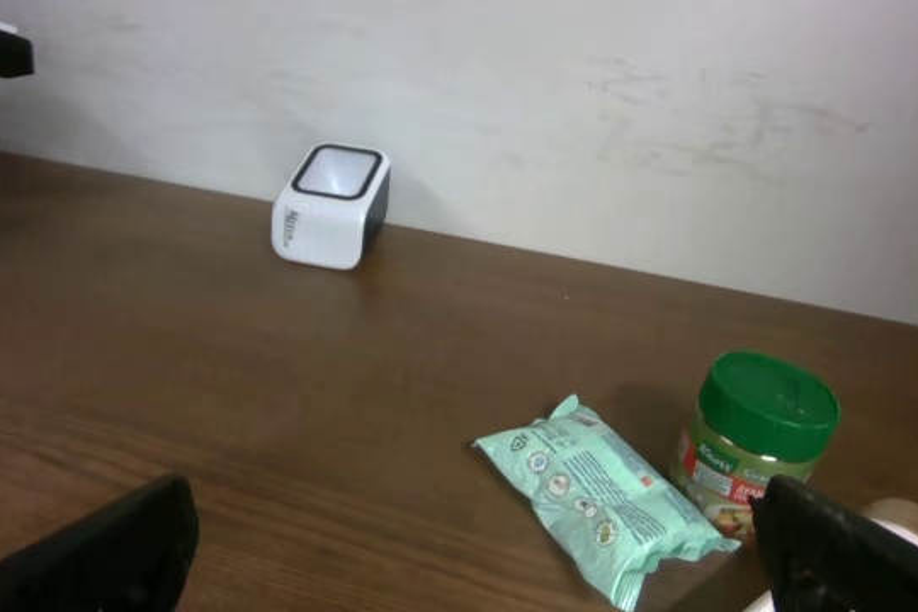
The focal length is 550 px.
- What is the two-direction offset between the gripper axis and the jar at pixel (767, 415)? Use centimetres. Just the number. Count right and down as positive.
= 15, 9
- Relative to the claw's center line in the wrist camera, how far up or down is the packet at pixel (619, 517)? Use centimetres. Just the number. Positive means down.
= 13
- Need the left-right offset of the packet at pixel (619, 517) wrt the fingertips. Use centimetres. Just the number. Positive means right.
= 7
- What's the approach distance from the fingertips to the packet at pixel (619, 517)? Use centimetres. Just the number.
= 13
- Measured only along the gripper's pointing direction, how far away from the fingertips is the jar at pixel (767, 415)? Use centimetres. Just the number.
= 15
